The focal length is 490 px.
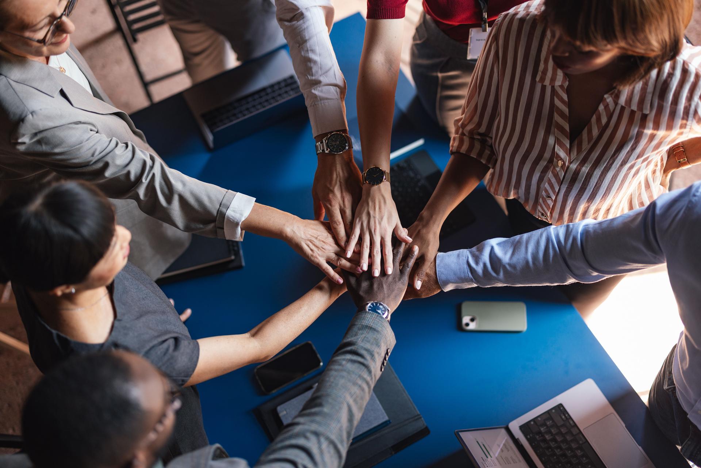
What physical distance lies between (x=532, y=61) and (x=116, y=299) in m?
1.14

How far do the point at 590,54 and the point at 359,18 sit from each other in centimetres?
137

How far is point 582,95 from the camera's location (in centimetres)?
121

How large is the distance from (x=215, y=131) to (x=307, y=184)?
40cm

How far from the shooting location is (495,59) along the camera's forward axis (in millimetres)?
1267

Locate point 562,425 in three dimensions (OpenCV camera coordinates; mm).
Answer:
(564, 510, 1294)

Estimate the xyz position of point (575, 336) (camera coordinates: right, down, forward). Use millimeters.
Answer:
(681, 309, 1469)

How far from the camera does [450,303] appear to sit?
61.5 inches

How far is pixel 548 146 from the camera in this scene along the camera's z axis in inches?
49.9

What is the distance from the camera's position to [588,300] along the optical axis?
1.61 meters

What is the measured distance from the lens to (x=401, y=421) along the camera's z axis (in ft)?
4.57

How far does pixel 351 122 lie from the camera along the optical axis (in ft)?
6.21

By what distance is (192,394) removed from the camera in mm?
1315

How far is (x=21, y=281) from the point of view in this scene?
0.90 m

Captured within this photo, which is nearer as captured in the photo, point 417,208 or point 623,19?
point 623,19

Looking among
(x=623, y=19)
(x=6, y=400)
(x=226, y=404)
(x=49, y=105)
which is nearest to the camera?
(x=623, y=19)

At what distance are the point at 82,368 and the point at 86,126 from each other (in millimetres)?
775

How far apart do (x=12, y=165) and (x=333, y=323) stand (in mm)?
1045

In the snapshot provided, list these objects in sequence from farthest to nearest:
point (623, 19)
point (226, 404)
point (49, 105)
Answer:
point (226, 404) > point (49, 105) > point (623, 19)

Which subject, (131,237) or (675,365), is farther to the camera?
(131,237)

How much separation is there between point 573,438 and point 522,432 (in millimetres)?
126

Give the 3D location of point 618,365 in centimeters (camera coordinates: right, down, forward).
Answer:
(120, 59, 216)

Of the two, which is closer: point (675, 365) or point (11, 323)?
point (675, 365)
